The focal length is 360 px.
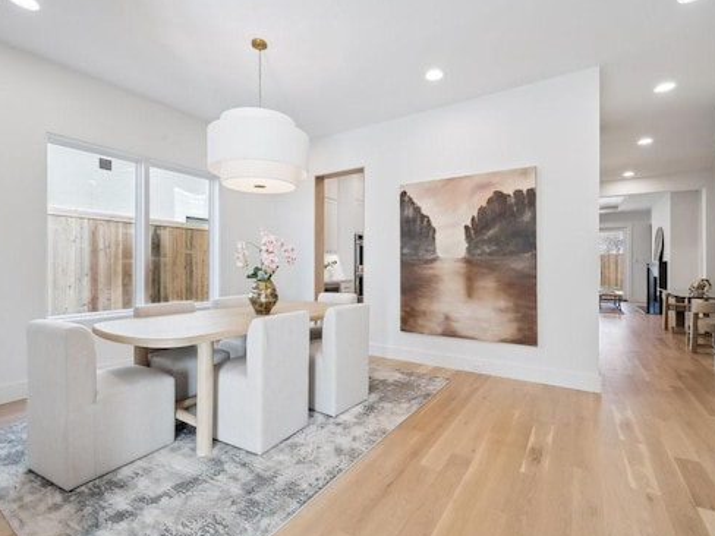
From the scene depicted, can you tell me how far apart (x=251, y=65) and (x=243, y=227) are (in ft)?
6.84

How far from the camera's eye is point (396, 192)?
4271mm

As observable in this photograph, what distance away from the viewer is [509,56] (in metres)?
3.05

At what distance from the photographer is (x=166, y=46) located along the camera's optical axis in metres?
2.99

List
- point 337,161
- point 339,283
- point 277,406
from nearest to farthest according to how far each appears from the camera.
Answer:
point 277,406, point 337,161, point 339,283

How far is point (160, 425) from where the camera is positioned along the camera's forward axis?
6.81 ft

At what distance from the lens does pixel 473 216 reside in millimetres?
3698

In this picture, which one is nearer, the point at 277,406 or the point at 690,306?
the point at 277,406

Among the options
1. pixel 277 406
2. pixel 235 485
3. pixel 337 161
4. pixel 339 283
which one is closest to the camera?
pixel 235 485

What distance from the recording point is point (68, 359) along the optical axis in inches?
65.8

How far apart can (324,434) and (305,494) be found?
601 millimetres

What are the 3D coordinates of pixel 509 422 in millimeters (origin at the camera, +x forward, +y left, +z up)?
(2480, -1058, -1081)

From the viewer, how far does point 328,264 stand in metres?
6.00

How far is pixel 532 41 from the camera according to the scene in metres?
2.84

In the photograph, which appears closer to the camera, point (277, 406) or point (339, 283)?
point (277, 406)

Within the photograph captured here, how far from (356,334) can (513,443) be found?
124 cm

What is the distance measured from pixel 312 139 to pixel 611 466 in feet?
15.2

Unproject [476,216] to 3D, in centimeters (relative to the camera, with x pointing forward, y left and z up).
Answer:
(368, -121, 52)

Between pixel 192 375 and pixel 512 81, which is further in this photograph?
pixel 512 81

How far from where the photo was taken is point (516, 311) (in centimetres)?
346

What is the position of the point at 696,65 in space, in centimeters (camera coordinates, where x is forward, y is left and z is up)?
(313, -287, 171)

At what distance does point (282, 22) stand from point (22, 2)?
1.69m

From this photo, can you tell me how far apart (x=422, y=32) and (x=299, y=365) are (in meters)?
2.55
